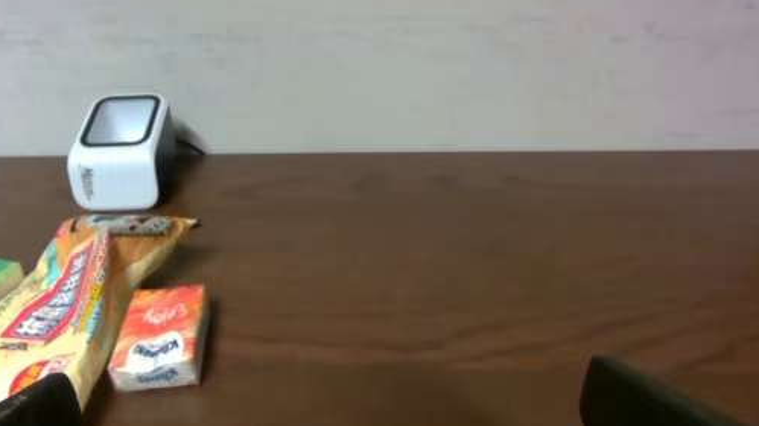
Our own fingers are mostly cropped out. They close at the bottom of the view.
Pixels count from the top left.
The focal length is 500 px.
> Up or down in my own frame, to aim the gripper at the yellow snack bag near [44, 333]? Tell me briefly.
The gripper should go down.
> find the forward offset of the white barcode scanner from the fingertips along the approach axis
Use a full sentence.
The white barcode scanner lies ahead of the gripper tips, along the gripper axis, by 15.4 inches.
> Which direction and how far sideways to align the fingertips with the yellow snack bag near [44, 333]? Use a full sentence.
Measured left/right from the fingertips, the yellow snack bag sits 6.7 inches to the left.
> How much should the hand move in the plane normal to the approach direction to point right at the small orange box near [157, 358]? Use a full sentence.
The gripper should go 3.8 inches to the left and 4.6 inches down.
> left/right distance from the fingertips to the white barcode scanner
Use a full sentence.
Relative to the jaws, the side-to-side position of the white barcode scanner is 7.6 inches to the left.
